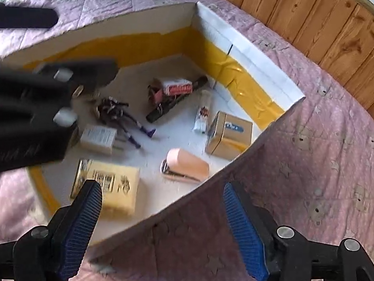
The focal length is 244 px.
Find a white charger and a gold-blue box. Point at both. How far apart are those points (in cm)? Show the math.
White charger: pixel (98, 138), depth ≈ 30.0 cm
Gold-blue box: pixel (228, 134), depth ≈ 30.4 cm
Offset in the image plane ≈ 16.5 cm
Depth offset = 30.4 - 30.0 = 0.4 cm
Total distance = √(offset in the image plane² + depth offset²) = √(16.5² + 0.4²) = 16.5 cm
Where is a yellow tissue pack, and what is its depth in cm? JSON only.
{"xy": [108, 184], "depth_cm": 26.4}
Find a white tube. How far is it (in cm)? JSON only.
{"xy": [202, 112], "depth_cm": 36.6}
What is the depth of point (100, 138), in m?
0.301
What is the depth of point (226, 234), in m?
0.275
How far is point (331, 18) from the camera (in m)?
0.443
